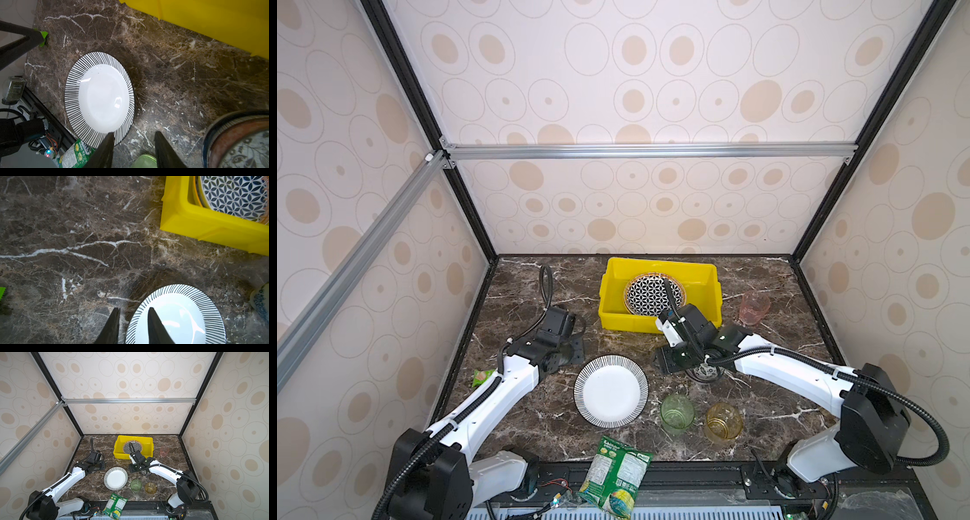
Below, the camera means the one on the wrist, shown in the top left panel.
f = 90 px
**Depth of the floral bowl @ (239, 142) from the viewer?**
Around 79 millimeters.

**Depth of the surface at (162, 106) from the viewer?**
Around 192 millimeters.

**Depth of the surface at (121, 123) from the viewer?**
Around 209 millimeters.

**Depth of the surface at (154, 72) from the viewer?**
Around 198 millimeters.

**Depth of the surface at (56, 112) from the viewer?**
Around 327 millimeters.

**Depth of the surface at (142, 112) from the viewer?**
Around 207 millimeters.

